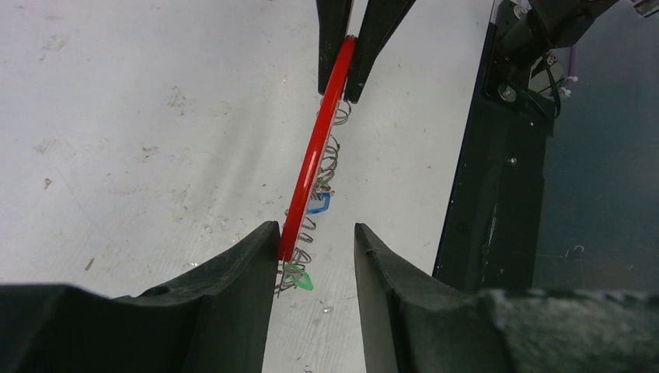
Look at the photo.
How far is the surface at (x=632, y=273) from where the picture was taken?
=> 0.474 metres
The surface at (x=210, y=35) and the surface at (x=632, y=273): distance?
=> 0.660 metres
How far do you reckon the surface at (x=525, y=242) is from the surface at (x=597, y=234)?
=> 0.130 metres
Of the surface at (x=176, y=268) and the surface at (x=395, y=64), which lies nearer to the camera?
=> The surface at (x=176, y=268)
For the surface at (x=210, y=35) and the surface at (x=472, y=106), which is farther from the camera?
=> The surface at (x=472, y=106)
